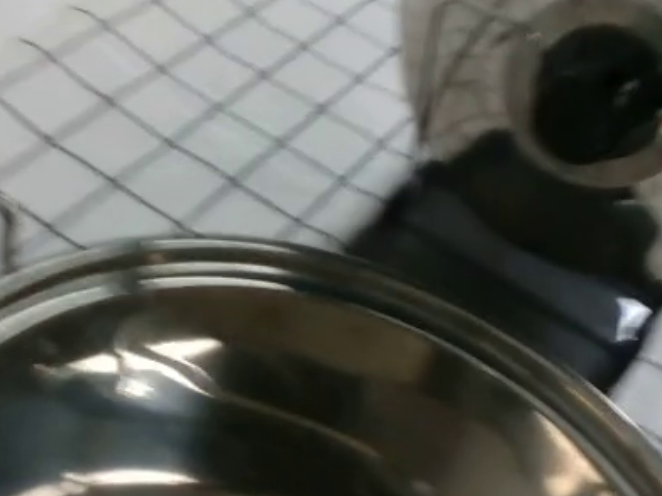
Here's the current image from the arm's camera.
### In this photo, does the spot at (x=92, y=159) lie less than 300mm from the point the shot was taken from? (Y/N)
N

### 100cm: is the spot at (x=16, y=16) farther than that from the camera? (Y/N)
N

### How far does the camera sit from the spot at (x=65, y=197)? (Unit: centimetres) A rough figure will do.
approximately 59cm

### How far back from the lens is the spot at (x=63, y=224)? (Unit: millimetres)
approximately 568mm

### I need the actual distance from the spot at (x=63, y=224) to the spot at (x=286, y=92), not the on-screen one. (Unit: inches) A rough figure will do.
approximately 8in

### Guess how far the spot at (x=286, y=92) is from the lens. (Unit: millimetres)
approximately 709mm

